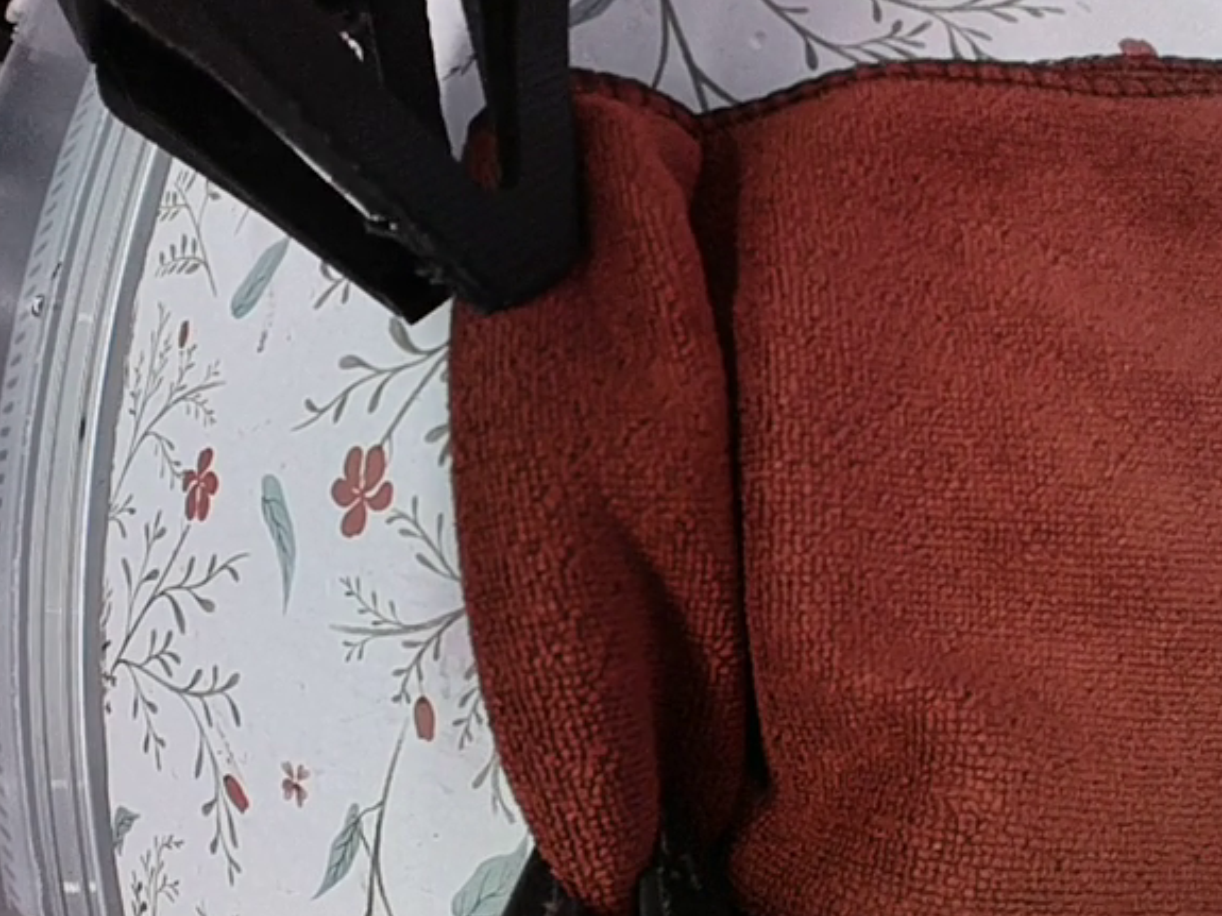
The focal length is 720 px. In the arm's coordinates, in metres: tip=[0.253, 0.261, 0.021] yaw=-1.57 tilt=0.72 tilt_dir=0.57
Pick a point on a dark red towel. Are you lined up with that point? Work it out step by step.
Dark red towel: at (878, 447)
Going straight down, the gripper lands at: (653, 822)
Error right in the picture: about 0.038 m
Error up in the picture: about 0.054 m
Picture right, in the arm's axes = (cos(yaw), sin(yaw)) = (cos(-1.57), sin(-1.57)) = (0.001, -1.000)
Picture up, in the arm's axes = (-sin(yaw), cos(yaw)) = (1.000, 0.001)
Move = error right * picture right + error up * picture up = 0.038 * (0.001, -1.000) + 0.054 * (1.000, 0.001) = (0.054, -0.038) m
Goal = tip + move = (0.253, 0.261) + (0.054, -0.038) = (0.307, 0.223) m
Distance to move = sqrt(0.054^2 + (-0.038)^2) = 0.066 m
Lined up (within 0.02 m)? 0.066 >= 0.02, so no
